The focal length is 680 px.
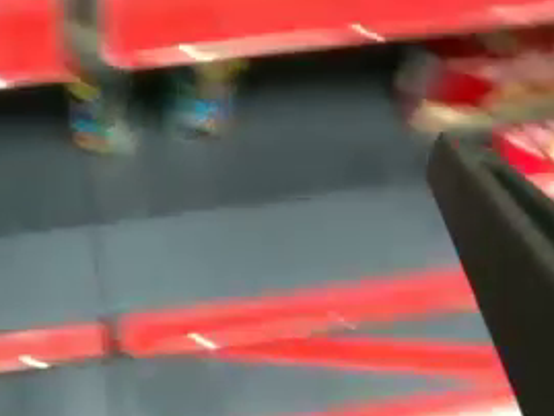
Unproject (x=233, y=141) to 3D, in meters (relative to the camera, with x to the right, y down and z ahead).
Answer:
(-0.051, -0.076, 0.767)

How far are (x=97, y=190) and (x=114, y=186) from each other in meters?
0.018

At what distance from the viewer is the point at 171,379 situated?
104.6cm

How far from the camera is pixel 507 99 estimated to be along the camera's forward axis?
79.2cm

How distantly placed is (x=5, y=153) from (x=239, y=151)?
0.260m

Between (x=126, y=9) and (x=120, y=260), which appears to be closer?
(x=126, y=9)

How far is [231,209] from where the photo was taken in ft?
2.382

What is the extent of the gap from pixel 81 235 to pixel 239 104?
0.247 meters

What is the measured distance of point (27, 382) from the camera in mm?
988

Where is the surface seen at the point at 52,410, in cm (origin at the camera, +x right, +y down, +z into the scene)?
(-33.6, 30.6, 98.6)

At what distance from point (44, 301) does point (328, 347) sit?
568 mm

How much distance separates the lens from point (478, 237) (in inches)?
4.73

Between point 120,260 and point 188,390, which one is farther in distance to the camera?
point 188,390

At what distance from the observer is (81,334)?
0.638 metres

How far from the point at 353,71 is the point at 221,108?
201 mm

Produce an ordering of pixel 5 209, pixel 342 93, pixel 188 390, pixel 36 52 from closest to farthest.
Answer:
pixel 36 52
pixel 5 209
pixel 342 93
pixel 188 390

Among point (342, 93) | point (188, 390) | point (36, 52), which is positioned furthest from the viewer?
point (188, 390)

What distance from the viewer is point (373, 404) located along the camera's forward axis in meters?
1.092

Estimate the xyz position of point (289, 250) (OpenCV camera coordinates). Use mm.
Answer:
(9, 43, 719)

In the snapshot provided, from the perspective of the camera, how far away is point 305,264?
2.349 ft

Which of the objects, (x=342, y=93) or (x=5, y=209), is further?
(x=342, y=93)

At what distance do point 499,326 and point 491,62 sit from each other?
25.59 inches

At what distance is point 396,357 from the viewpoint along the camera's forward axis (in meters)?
1.131
